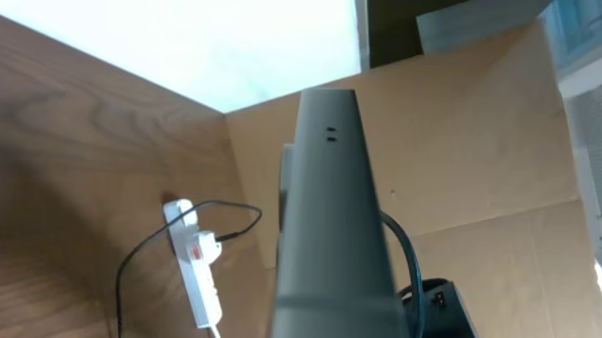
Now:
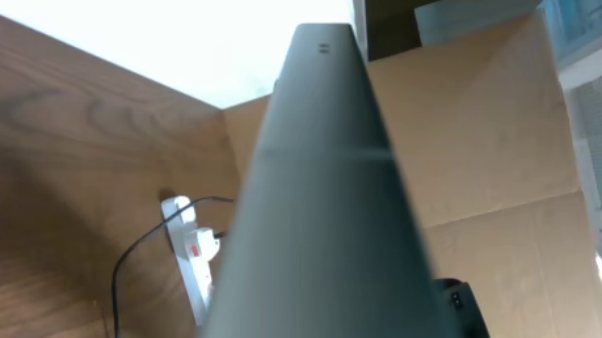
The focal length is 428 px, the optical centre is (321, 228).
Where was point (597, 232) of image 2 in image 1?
[596, 240]
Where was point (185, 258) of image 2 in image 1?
[187, 261]
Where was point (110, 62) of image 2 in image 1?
[116, 66]
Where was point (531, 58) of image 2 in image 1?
[532, 66]
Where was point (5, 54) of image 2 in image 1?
[14, 57]
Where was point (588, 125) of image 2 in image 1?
[588, 133]
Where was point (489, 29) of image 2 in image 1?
[490, 37]
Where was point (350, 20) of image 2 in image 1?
[352, 28]
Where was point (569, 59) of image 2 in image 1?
[570, 68]
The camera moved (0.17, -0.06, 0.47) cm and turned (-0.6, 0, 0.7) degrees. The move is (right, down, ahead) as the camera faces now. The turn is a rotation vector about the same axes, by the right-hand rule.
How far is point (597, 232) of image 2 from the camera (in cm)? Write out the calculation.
Match in image 1: (596, 240)
Lens distortion: small
Without the rotation = (596, 240) rotated by (0.6, 0, -0.7) degrees = (596, 232)
Parallax in x = 596 - 597 = -1 px, too small to triangulate
Depth ≈ 313.9 cm
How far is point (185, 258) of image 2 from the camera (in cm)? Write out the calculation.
Match in image 1: (187, 261)
Lens distortion: small
Without the rotation = (187, 261) rotated by (0.6, 0, -0.7) degrees = (187, 258)
Parallax in x = 187 - 185 = 2 px, too small to triangulate
Depth ≈ 65.8 cm
